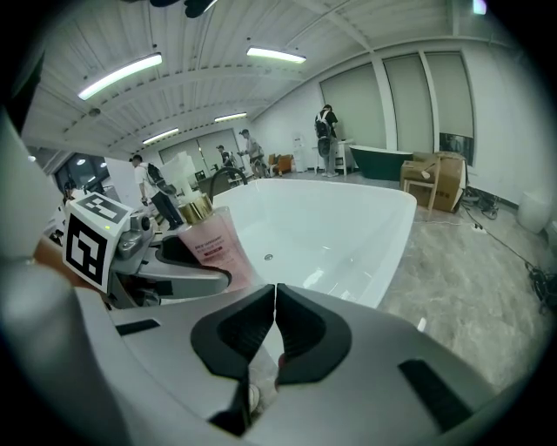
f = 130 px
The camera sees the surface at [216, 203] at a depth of 4.2 feet.
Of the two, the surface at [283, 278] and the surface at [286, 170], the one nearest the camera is the surface at [283, 278].
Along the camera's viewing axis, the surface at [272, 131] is 15.1 feet out.
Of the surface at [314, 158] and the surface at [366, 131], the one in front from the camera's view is the surface at [366, 131].
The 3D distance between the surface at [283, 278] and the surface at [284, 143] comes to 16.4 feet.
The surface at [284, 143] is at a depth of 14.9 feet.
